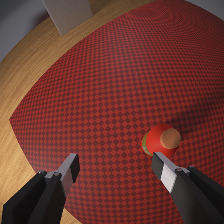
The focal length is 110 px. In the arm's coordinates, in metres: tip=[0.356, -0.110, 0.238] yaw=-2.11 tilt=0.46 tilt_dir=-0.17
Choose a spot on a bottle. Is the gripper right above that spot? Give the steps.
Bottle: at (159, 141)
Going straight down, the gripper lands at: (122, 155)
Offset right in the image ≈ 0.064 m
Offset up in the image ≈ 0.025 m
Image right, in the arm's axes = (cos(yaw), sin(yaw)) = (cos(-2.11), sin(-2.11)) = (-0.513, -0.858)
Image up, in the arm's axes = (-sin(yaw), cos(yaw)) = (0.858, -0.513)
Move = offset right × image right + offset up × image up = 0.064 × (-0.513, -0.858) + 0.025 × (0.858, -0.513) = (-0.011, -0.068) m
New position = tip + move = (0.356, -0.110) + (-0.011, -0.068) = (0.345, -0.178) m
Length of the move = √((-0.011)² + (-0.068)²) = 0.069 m
Lined up (within 0.02 m)? 0.069 ≥ 0.02, so no
